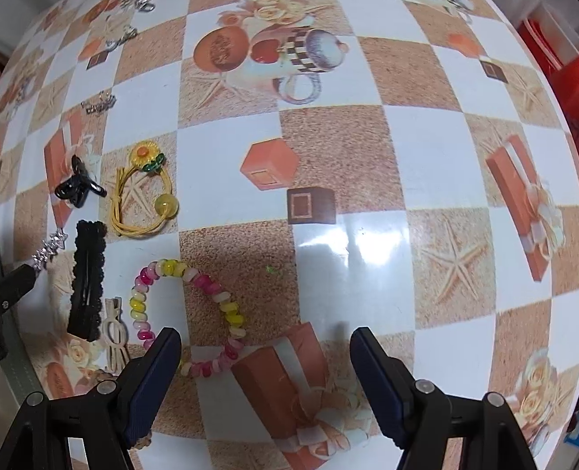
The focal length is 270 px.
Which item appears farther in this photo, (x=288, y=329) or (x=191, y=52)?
(x=191, y=52)

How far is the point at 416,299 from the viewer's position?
0.136 meters

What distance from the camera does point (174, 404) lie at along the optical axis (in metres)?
0.135

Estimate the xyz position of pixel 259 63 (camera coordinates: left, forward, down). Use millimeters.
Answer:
(17, 157, -116)

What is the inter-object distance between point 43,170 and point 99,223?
0.105m

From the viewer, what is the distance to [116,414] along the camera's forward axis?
53 mm

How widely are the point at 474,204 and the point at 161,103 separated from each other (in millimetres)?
213

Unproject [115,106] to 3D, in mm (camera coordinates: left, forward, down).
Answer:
(129, 161, -103)

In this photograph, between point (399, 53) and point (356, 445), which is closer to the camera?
point (356, 445)

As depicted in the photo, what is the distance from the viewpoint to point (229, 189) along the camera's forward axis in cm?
14.8

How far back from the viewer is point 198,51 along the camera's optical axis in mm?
162

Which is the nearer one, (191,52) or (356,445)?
(356,445)

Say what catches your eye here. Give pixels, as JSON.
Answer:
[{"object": "bead bracelet", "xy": [187, 313]}]

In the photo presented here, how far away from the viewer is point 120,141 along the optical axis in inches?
6.16

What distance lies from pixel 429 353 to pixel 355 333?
0.066 meters

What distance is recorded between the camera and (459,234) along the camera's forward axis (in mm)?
138

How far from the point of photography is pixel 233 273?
14.2 cm

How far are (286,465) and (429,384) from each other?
123 millimetres
